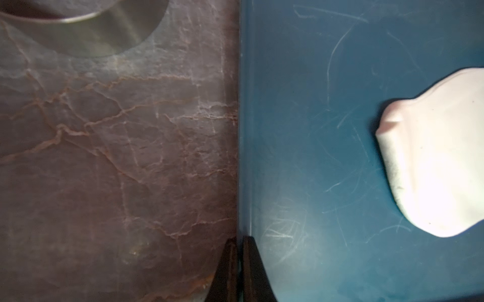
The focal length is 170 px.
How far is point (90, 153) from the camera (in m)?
0.087
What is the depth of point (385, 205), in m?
0.107
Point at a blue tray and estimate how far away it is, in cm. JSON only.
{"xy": [331, 57], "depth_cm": 10.1}
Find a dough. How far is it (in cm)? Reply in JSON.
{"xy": [431, 130], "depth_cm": 10.7}
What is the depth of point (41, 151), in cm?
8.3
